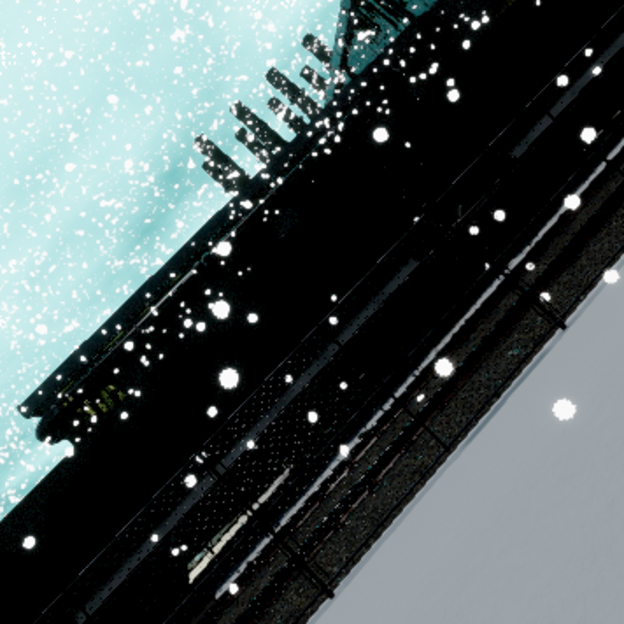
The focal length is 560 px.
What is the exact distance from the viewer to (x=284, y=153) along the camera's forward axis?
30.4m

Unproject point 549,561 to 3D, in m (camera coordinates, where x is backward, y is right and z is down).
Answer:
(-4.25, 1.63, 1.71)

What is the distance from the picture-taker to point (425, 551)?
18.2 feet

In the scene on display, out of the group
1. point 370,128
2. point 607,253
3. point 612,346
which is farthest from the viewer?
point 370,128

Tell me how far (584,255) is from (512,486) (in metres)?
4.47

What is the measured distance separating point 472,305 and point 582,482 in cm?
818

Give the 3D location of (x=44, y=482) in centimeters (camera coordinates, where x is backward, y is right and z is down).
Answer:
(-1177, -564, 351)

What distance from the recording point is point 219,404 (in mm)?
12119

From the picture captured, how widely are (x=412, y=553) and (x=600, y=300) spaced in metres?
3.61

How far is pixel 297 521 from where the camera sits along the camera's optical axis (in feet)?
32.3

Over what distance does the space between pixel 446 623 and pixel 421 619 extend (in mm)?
262

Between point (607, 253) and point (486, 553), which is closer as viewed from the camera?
point (486, 553)

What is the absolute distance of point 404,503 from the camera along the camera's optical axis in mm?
6907

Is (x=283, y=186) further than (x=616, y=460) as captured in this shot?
Yes

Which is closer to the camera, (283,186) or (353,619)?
(353,619)

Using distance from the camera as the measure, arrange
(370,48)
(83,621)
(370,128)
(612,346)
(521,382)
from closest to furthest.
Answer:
1. (612,346)
2. (521,382)
3. (83,621)
4. (370,128)
5. (370,48)

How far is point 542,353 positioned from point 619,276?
1277 mm

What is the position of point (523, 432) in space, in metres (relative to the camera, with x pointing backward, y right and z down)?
(-5.78, 2.03, 1.12)

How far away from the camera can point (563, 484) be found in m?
4.61

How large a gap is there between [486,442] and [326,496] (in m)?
4.08

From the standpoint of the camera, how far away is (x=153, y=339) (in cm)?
2950

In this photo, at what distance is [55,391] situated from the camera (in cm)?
2852

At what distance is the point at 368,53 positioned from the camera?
38.8 meters
